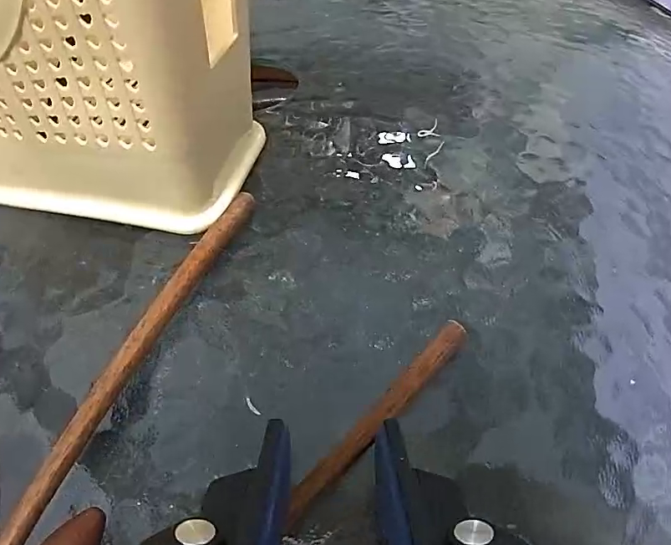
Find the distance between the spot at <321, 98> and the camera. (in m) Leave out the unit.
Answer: 0.227
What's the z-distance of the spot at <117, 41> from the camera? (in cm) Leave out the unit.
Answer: 11.6
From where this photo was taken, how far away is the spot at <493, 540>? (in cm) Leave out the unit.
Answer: 7.1
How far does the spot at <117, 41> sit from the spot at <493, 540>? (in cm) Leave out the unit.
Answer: 13.9
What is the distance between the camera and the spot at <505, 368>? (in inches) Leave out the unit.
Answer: 5.7
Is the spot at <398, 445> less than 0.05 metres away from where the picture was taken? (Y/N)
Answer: N
